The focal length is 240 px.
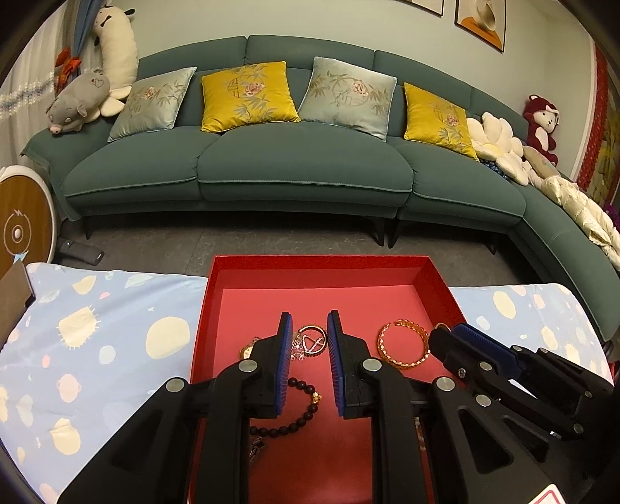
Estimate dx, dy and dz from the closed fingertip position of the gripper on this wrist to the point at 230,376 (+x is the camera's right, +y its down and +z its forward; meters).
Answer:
(-0.026, 0.003, -0.062)

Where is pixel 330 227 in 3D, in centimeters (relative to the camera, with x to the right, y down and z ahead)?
(8.5, -14.6, 104.8)

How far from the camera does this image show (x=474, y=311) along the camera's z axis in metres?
0.265

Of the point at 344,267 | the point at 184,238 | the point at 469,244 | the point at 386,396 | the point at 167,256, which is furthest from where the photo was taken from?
the point at 469,244

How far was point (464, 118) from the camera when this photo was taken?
0.957 metres

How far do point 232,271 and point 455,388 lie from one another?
0.729 feet

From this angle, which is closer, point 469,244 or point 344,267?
point 344,267

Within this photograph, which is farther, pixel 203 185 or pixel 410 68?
pixel 410 68

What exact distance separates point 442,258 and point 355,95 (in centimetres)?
83.3

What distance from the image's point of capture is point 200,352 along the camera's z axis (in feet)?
0.525

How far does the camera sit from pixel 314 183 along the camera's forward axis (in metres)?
0.689

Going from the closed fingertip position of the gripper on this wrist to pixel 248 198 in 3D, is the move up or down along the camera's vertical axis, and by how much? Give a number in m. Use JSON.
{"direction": "up", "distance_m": 0.229}

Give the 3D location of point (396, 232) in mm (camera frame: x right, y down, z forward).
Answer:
(353, -117, 947)

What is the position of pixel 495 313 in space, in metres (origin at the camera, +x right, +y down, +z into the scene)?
(0.264, 0.076, 0.264)

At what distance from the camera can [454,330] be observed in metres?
0.134

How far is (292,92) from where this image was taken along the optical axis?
36.85 inches

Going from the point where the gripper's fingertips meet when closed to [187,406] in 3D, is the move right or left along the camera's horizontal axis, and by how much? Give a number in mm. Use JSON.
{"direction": "left", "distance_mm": 38}

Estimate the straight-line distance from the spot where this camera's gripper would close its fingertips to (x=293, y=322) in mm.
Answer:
111

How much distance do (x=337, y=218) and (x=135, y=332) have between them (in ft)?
3.287

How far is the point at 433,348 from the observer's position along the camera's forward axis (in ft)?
0.411

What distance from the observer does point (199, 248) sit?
87.7 centimetres

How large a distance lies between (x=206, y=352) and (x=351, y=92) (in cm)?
110.3

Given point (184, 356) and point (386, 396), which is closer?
point (386, 396)

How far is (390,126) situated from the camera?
3.281ft

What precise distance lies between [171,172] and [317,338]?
70.4 centimetres

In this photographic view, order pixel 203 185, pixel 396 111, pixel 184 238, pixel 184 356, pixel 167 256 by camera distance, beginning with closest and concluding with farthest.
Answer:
pixel 184 356 → pixel 203 185 → pixel 167 256 → pixel 184 238 → pixel 396 111

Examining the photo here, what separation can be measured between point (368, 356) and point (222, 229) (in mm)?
985
